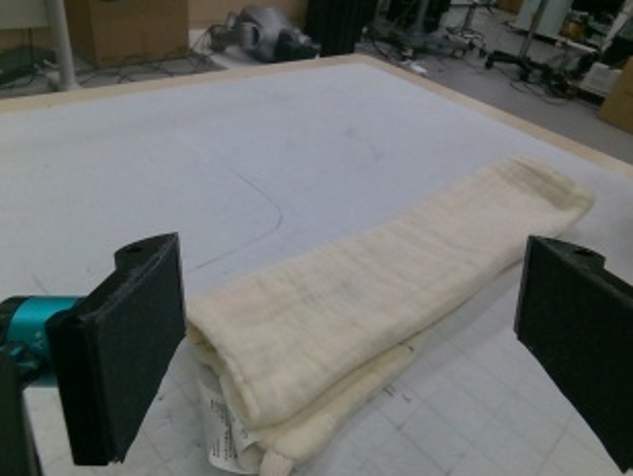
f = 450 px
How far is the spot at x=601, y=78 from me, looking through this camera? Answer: 121.3 inches
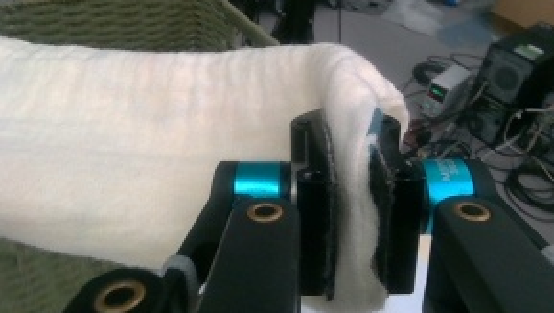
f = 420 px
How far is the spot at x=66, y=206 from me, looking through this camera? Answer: 4.9 inches
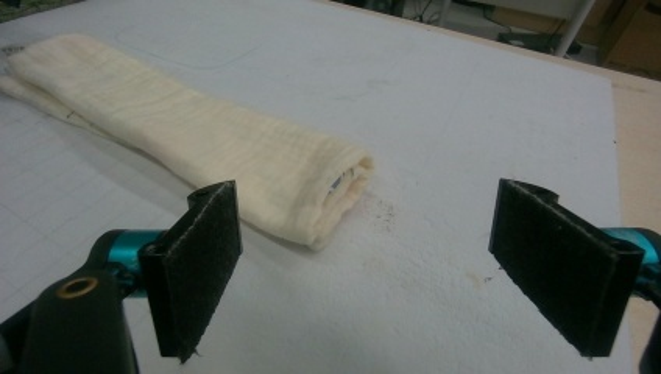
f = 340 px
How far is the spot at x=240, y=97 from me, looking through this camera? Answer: 11.1 inches
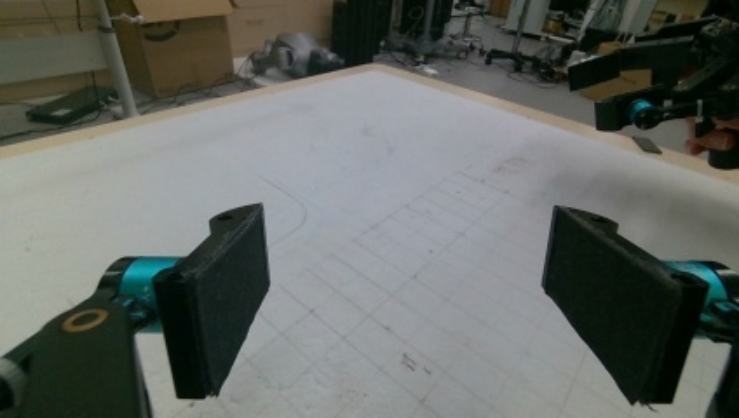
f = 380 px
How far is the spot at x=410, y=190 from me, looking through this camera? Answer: 12.2 inches
